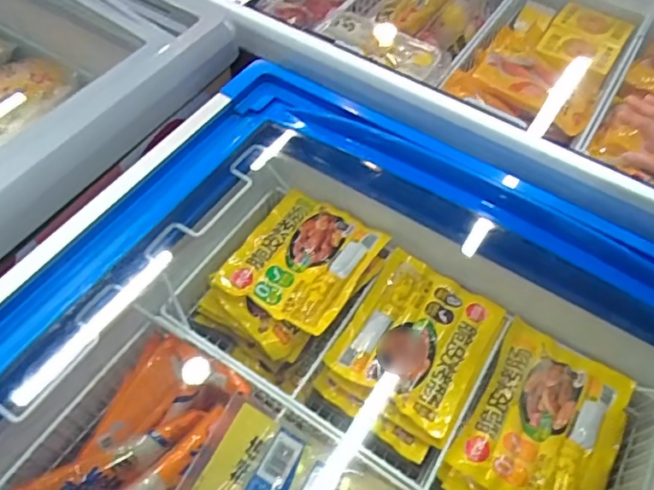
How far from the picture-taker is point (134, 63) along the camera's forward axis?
73.1 cm

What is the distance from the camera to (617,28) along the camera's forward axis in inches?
46.61

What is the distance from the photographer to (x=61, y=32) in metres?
0.90

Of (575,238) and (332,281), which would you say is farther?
(332,281)

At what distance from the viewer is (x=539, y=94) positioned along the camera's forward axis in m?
1.03

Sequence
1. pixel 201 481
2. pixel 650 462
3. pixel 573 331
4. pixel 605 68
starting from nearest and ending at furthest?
1. pixel 201 481
2. pixel 650 462
3. pixel 573 331
4. pixel 605 68

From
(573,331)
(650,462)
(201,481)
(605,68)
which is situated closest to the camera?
(201,481)

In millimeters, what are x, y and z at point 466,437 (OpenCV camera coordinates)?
(172, 237, 661)

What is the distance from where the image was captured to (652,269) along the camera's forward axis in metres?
0.64

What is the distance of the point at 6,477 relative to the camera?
0.61m

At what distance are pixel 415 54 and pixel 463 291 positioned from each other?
0.51 meters

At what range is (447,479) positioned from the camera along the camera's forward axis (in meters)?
0.66

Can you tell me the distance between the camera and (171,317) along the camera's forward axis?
0.74m

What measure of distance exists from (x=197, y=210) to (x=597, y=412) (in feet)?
1.89

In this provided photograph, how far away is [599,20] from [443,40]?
1.145ft

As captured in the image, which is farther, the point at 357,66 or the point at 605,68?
the point at 605,68

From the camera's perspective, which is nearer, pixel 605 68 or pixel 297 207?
pixel 297 207

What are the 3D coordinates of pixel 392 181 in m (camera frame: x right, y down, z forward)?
(0.085, -0.082, 0.693)

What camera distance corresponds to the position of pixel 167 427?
68.8 centimetres

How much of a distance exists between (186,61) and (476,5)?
0.82 meters

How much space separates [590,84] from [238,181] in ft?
2.59

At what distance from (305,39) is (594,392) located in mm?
622

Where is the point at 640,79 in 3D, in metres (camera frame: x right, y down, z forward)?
(0.644, -0.339, 1.100)
